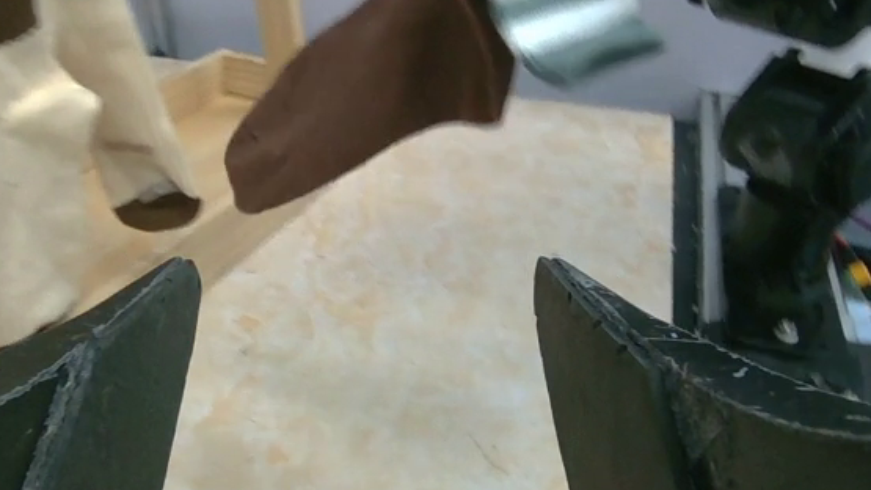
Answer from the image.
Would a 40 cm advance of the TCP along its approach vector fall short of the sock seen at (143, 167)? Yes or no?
No.

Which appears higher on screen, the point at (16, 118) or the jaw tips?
The point at (16, 118).

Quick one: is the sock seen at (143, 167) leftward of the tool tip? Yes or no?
Yes.

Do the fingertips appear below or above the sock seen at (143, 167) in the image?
Below.

